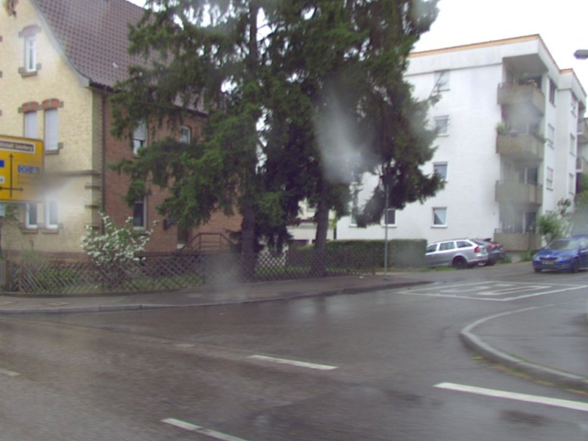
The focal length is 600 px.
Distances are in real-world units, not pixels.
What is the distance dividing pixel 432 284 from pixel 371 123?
596cm

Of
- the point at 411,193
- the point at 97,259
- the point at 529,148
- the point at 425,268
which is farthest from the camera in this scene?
the point at 529,148

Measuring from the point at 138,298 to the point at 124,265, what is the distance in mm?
1679

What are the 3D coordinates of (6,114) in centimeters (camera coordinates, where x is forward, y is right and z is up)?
(2490, -1187, 423)

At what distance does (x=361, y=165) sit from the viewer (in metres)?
19.0

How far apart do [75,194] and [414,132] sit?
12615mm

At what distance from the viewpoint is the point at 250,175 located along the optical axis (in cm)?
1626

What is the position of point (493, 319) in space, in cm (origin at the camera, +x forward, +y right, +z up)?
(1165, 386, -186)

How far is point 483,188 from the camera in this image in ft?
117

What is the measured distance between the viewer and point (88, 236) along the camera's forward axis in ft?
60.5

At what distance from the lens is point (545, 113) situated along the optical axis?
123 feet

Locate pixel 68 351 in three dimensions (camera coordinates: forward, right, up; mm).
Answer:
(22417, -8488, -4783)

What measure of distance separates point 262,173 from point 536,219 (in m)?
25.6

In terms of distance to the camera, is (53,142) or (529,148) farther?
(529,148)

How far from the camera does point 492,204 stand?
35335 mm

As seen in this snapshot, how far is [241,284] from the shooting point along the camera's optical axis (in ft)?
59.0

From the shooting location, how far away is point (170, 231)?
2606 cm

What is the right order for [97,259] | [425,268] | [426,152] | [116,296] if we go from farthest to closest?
[425,268]
[426,152]
[97,259]
[116,296]

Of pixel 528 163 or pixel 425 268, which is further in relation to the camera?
pixel 528 163

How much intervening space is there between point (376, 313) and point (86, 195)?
44.7ft

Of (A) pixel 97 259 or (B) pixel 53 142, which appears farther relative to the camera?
(B) pixel 53 142

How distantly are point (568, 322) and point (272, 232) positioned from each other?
12055 mm

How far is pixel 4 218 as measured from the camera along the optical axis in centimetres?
2323
